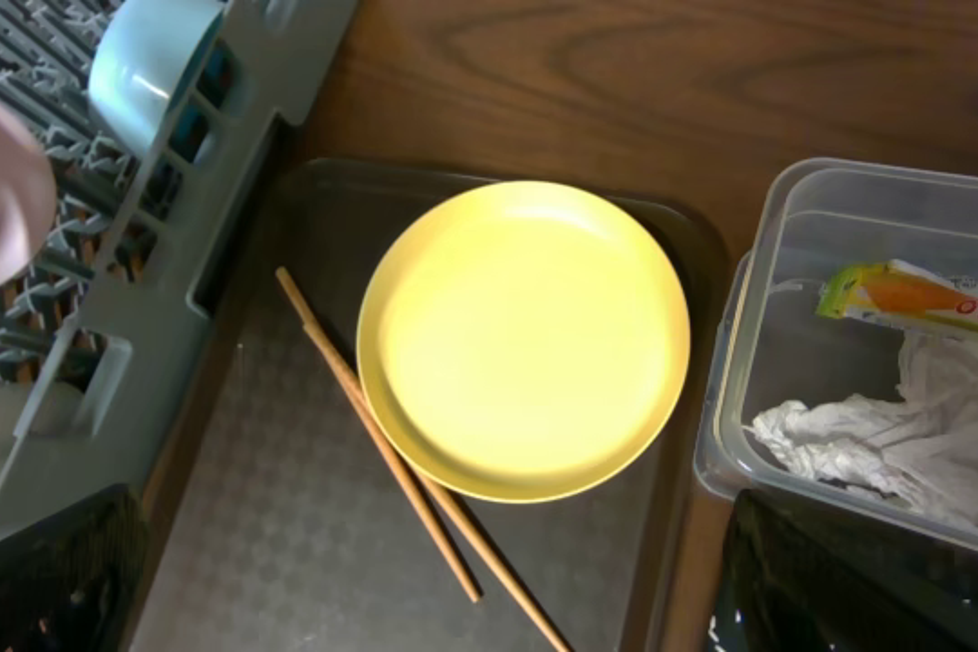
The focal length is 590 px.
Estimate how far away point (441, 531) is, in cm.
32.7
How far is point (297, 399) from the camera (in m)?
0.37
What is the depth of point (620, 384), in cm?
32.7
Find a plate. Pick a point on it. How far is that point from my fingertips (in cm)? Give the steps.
Where the fingertips would meet: pixel (426, 539), depth ≈ 9.5 cm
Plate: pixel (524, 332), depth ≈ 34.8 cm
Ahead = object depth - fingertip depth = 34.8 - 9.5 = 25.3 cm
Right of the fingertips ≈ 5.7 cm
Down from the fingertips ≈ -3.0 cm
Total distance = sqrt(ahead^2 + right^2 + down^2) = sqrt(25.3^2 + 5.7^2 + (-3.0)^2) = 26.1 cm
